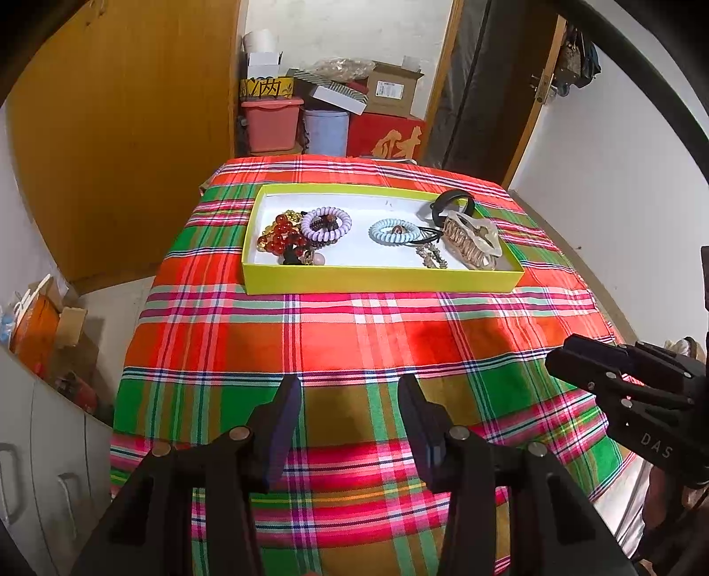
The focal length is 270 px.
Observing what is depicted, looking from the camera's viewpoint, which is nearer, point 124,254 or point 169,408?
point 169,408

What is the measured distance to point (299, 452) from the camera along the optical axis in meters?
0.150

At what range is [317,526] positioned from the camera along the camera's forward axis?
121mm

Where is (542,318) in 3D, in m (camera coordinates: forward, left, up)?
(0.259, -0.221, -0.011)

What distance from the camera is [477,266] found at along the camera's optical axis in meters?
0.276

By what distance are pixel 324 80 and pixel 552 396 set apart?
1.126 m

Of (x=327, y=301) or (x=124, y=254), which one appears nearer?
(x=327, y=301)

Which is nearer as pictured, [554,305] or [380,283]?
[380,283]

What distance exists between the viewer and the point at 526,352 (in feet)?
0.733

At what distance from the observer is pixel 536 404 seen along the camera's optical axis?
0.188m

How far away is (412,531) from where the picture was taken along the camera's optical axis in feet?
0.398

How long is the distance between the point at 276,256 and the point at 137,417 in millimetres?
189

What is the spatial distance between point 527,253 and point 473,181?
235 mm

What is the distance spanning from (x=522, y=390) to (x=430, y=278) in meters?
0.132

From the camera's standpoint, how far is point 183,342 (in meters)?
0.181

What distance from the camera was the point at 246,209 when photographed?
30.4 centimetres

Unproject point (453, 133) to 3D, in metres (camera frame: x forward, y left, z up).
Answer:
(1.543, -0.726, 1.254)

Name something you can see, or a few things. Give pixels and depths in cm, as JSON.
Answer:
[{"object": "yellow tray", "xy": [382, 278], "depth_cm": 22.7}, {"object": "jewelry", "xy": [382, 231], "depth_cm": 29.3}]
